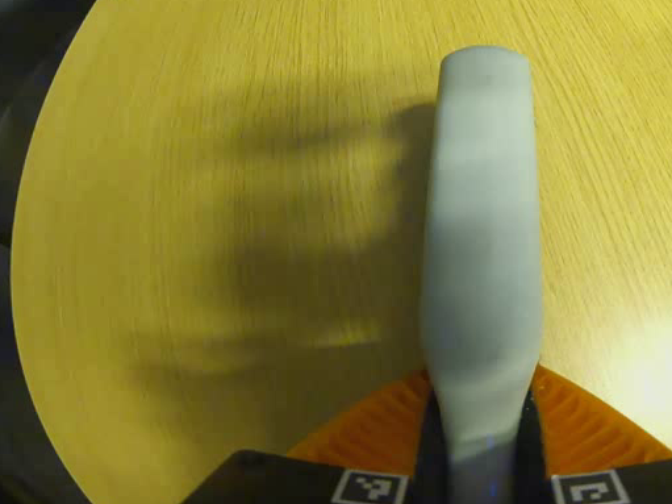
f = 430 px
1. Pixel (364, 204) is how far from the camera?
18.7 cm.
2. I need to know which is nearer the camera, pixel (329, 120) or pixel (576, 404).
Looks like pixel (576, 404).
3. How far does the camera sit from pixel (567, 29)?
I'd say 16.8 cm.
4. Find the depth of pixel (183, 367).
It's about 20.6 cm away.
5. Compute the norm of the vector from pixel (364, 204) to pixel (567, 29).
Looks like 15.2 cm.
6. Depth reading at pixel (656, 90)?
The depth is 14.6 cm.
